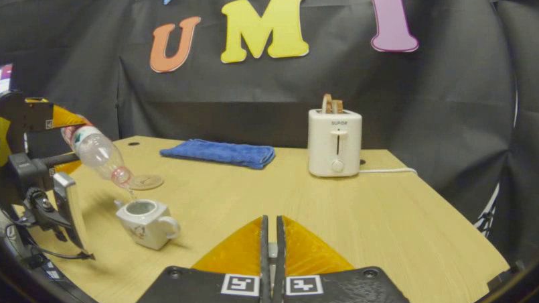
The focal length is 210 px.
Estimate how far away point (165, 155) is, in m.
0.629
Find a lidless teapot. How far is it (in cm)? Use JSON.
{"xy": [144, 220], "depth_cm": 19.0}
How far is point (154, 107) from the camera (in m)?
0.925
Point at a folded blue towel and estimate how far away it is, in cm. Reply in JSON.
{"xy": [219, 152], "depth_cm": 62.5}
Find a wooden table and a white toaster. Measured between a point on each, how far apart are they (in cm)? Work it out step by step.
Wooden table: pixel (381, 232), depth ≈ 24.5 cm
White toaster: pixel (335, 142), depth ≈ 46.4 cm
Gap in the image plane ≈ 13.2 cm
Depth gap = 46.4 - 24.5 = 21.9 cm
Total distance = sqrt(gap in the image plane^2 + depth gap^2) = sqrt(13.2^2 + 21.9^2) = 25.6 cm
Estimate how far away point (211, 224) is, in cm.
28.7
